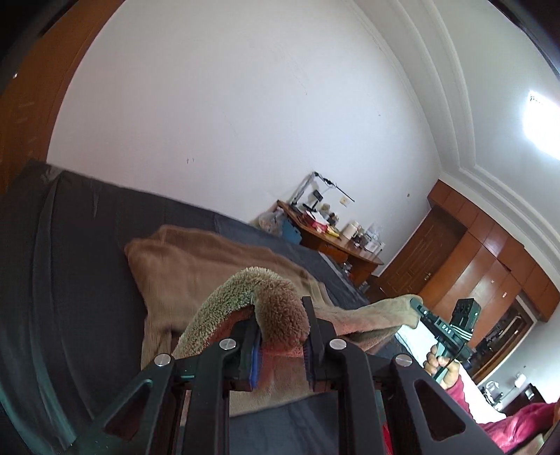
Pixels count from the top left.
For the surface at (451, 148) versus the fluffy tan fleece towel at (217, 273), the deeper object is the surface at (451, 148).
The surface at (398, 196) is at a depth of 2.89 m.
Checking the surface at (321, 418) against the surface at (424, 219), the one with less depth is the surface at (321, 418).
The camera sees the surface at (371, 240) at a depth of 2.98 m.
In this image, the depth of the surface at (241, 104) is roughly 1.37 m.
